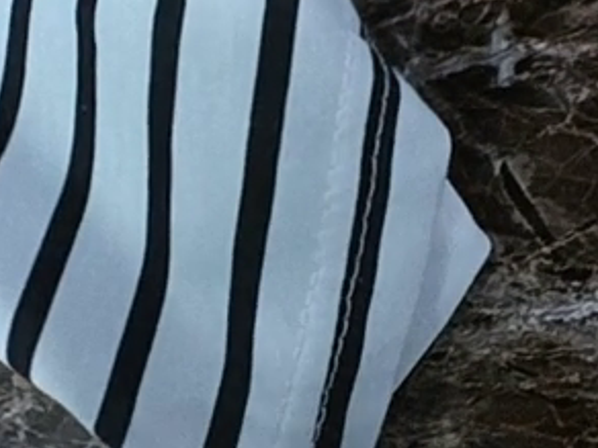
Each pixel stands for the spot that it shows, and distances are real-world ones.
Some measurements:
The Euclidean distance from the spot at (578, 352) to the spot at (226, 424) measures 65 mm.
The spot at (486, 72) lies at roughly 120 mm from the camera.
The spot at (226, 424) lies at roughly 124 mm from the camera.
Relative to the camera, the spot at (150, 160) sits at a depth of 119 mm.
By my estimate, the spot at (349, 181) is 109 mm from the camera.
